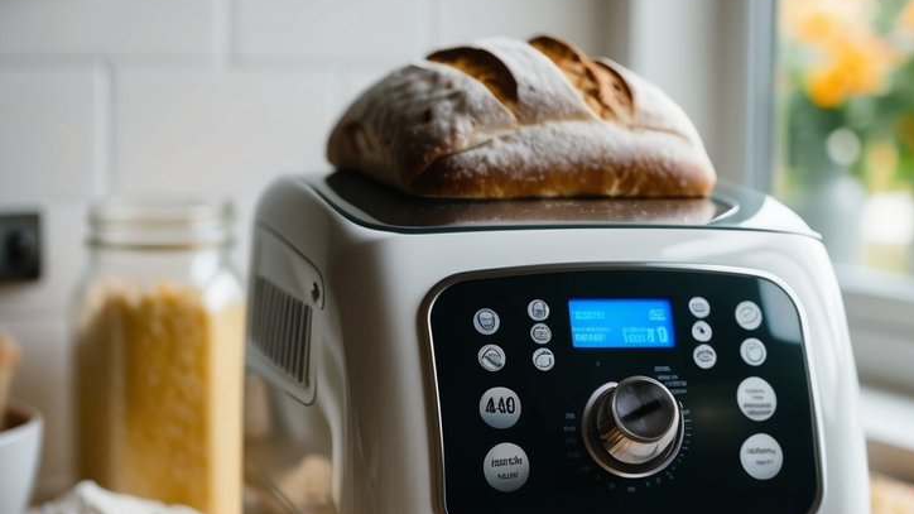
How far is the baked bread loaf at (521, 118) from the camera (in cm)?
96.9
